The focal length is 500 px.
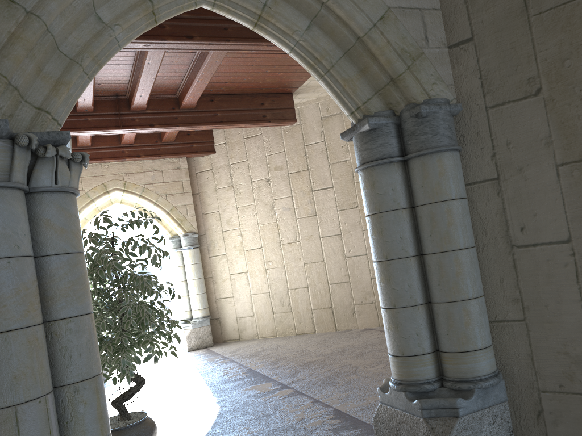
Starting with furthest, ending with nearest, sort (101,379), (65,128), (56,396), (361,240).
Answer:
(361,240) > (65,128) > (101,379) > (56,396)

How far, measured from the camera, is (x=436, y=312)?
2.36 m

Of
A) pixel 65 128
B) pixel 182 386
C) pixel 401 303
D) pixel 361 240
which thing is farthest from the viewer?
pixel 361 240

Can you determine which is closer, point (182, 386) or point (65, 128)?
point (182, 386)

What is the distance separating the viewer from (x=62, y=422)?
1.76 m

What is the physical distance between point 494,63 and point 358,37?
0.65m

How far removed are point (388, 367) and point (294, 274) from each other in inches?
117

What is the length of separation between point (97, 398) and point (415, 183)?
164 centimetres

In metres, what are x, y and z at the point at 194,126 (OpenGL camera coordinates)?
(-1.20, 1.42, -6.23)

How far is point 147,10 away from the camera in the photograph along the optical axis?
205 cm

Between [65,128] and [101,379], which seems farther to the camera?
[65,128]

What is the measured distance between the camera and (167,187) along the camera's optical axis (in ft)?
25.0

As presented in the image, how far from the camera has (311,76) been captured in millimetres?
6264

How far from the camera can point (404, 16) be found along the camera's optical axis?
2.34 metres

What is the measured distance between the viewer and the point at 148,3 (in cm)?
204

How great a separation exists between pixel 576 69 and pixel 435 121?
0.61 m

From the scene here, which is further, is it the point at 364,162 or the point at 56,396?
the point at 364,162

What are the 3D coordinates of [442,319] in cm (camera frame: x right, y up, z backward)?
(70, -37, -234)

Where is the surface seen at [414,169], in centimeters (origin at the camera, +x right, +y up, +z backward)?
(58, 34, -237)

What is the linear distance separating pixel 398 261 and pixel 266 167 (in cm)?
535

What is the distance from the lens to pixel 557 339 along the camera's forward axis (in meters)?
2.28

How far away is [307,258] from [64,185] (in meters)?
5.60

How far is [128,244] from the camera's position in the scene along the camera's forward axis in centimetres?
307
